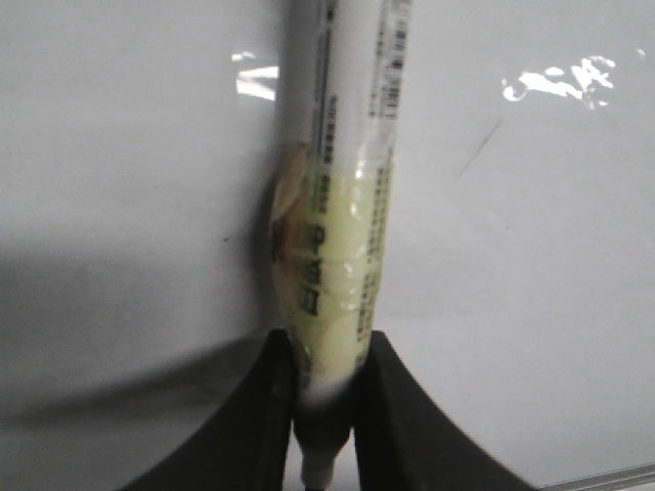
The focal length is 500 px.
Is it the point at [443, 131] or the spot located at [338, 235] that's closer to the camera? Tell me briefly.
That's the spot located at [338, 235].
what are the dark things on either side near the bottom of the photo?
they look like the fingers of the gripper.
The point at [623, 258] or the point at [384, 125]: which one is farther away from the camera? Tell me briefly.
The point at [623, 258] is deeper.
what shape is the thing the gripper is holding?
long and thin, like a tube
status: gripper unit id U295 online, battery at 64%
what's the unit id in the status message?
the unit id is U295.
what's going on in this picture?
a close-up of a dark gripper around a slim white and yellowish tube-like object with dark printing, over a shiny pale grey surface.
